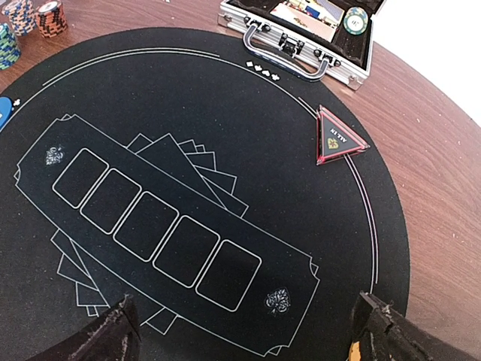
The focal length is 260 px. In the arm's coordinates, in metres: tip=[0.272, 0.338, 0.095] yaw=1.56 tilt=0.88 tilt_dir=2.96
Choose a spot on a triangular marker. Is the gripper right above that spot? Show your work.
Triangular marker: pixel (340, 141)
Spot straight below the gripper: (225, 306)
Gap right in the picture ≈ 0.111 m
Gap up in the picture ≈ 0.146 m
Picture right, in the arm's axes = (cos(yaw), sin(yaw)) = (cos(1.56), sin(1.56)) = (0.011, 1.000)
Picture up, in the arm's axes = (-sin(yaw), cos(yaw)) = (-1.000, 0.011)
Move = gap right · picture right + gap up · picture up = 0.111 · (0.011, 1.000) + 0.146 · (-1.000, 0.011) = (-0.145, 0.113) m
New position = tip + move = (0.272, 0.338) + (-0.145, 0.113) = (0.127, 0.451) m
Length of the move = √((-0.145)² + 0.113²) = 0.184 m
Lined up (within 0.02 m)? 0.184 ≥ 0.02, so no
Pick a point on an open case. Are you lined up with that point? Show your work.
Open case: pixel (301, 34)
Spot straight below the gripper: (225, 306)
Gap right in the picture ≈ 0.080 m
Gap up in the picture ≈ 0.282 m
Picture right, in the arm's axes = (cos(yaw), sin(yaw)) = (cos(1.56), sin(1.56)) = (0.011, 1.000)
Picture up, in the arm's axes = (-sin(yaw), cos(yaw)) = (-1.000, 0.011)
Move = gap right · picture right + gap up · picture up = 0.080 · (0.011, 1.000) + 0.282 · (-1.000, 0.011) = (-0.281, 0.083) m
New position = tip + move = (0.272, 0.338) + (-0.281, 0.083) = (-0.009, 0.421) m
Length of the move = √((-0.281)² + 0.083²) = 0.293 m
Lined up (within 0.02 m)? 0.293 ≥ 0.02, so no
